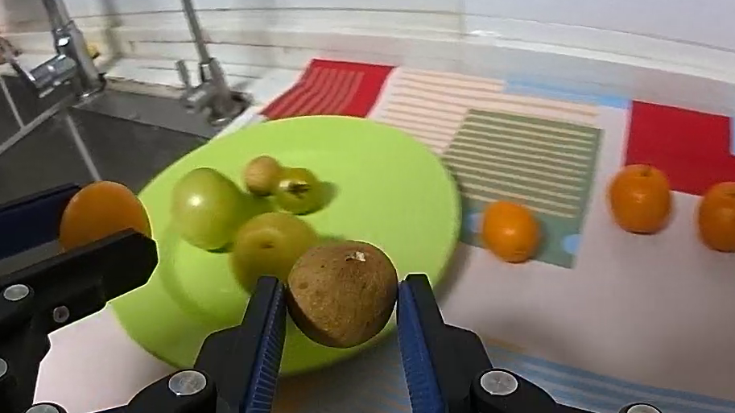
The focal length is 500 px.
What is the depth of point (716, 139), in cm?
28.6
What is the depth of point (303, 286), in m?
0.119
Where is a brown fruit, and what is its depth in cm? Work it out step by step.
Pixel: (344, 291)
Edges: (342, 241), (342, 347)
Size in the image = 347 - 241 = 106 px
Physical size ≈ 2.7 cm
Depth = focal length × physical size / size in the image = 500 × 2.7 / 106 = 12.7 cm
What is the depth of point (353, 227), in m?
0.299
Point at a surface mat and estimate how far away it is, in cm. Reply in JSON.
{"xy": [695, 132], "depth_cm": 29.6}
